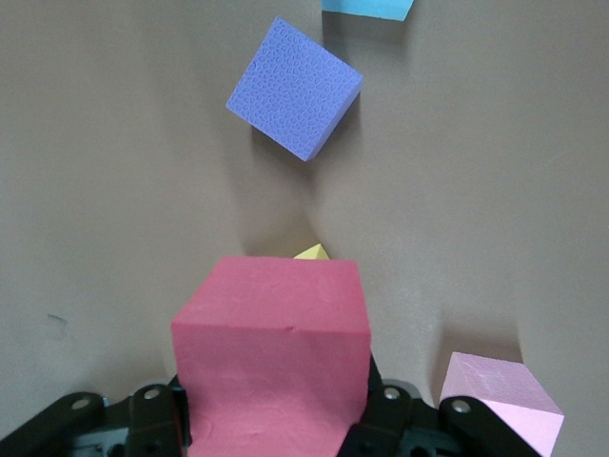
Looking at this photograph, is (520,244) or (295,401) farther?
(520,244)

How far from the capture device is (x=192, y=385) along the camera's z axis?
121 mm

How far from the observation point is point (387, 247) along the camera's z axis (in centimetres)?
29.6

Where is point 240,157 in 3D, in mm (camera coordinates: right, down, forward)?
(-53, -60, 293)

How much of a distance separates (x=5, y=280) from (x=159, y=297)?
0.15 metres

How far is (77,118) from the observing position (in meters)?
0.30

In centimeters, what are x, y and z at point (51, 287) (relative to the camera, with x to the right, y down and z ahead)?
(-23.8, 5.1, 34.1)

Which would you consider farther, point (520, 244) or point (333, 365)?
point (520, 244)

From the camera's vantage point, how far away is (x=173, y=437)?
87mm

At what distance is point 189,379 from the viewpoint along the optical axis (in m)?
0.12

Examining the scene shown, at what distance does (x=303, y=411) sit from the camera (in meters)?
0.12

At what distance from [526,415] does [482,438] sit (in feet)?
0.67

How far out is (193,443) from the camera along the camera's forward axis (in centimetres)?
12.3

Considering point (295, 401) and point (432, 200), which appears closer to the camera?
point (295, 401)

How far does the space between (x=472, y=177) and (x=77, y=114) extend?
0.32 m

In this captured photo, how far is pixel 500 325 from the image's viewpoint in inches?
11.80

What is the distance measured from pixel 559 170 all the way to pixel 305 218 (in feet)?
0.63
